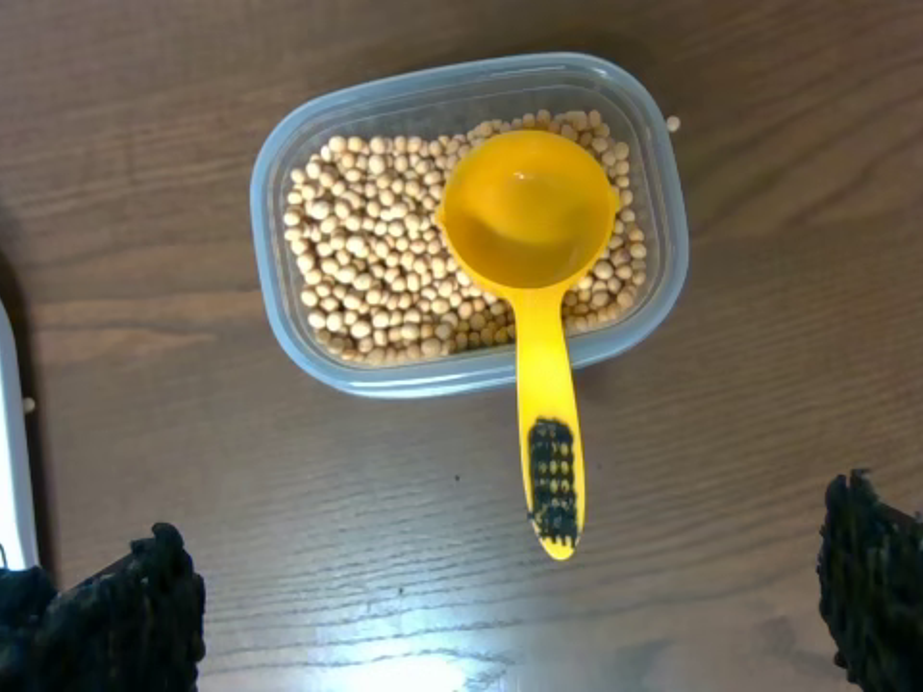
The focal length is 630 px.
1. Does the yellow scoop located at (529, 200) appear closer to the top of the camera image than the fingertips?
Yes.
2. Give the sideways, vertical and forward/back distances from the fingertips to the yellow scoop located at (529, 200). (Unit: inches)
It's 0.6 in to the right, 0.8 in up and 7.0 in forward.
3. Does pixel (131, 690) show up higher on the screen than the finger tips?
No.
